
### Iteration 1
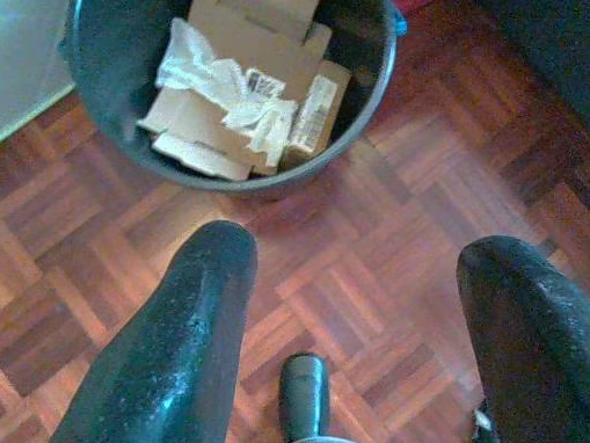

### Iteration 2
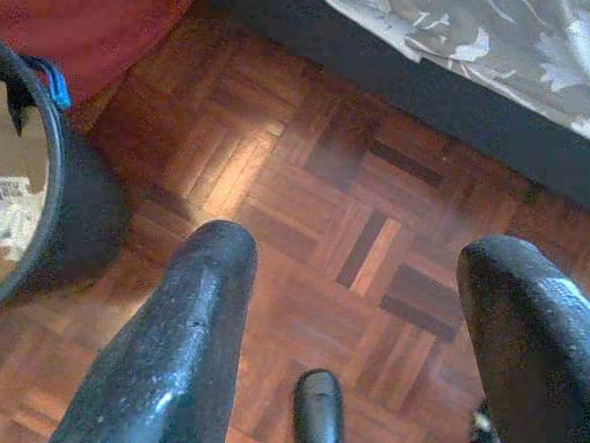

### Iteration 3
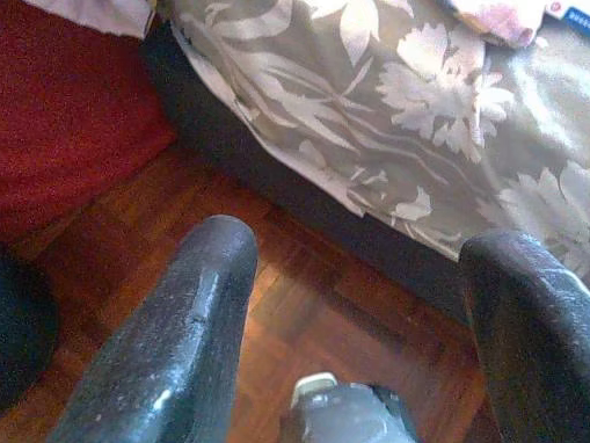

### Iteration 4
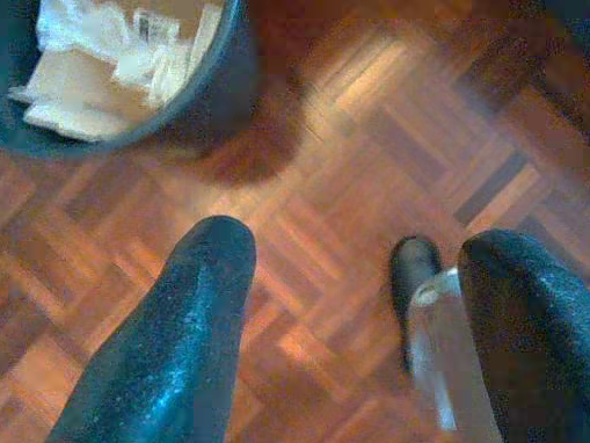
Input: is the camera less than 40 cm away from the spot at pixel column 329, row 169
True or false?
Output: false
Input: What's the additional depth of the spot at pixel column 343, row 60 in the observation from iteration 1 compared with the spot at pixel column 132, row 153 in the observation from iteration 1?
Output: 12.9 cm
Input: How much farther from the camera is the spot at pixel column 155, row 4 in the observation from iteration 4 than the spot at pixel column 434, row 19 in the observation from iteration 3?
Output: 18.0 cm
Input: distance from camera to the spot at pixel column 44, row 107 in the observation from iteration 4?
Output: 45.9 cm
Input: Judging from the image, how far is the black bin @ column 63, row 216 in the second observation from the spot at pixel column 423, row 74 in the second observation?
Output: 46.7 cm
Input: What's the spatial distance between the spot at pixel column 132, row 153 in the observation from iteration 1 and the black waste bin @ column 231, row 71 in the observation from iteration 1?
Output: 20.5 cm
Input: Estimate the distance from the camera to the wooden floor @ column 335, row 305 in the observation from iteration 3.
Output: 66.6 cm
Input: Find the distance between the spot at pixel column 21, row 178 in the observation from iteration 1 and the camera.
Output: 70.6 cm
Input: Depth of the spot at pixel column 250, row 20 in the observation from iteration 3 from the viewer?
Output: 38.6 cm
